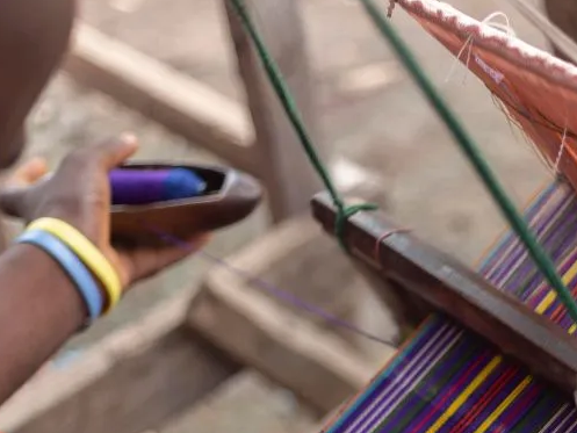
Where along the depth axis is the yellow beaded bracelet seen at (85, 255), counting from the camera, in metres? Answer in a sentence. From the lens, the yellow beaded bracelet seen at (85, 255) is about 0.907 metres away.
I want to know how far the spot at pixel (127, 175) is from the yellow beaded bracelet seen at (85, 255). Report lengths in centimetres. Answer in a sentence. A straight line from the spot at pixel (127, 175) to the yellow beaded bracelet seen at (85, 255) would be 6.9 centimetres long.
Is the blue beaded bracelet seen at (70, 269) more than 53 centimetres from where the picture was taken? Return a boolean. True
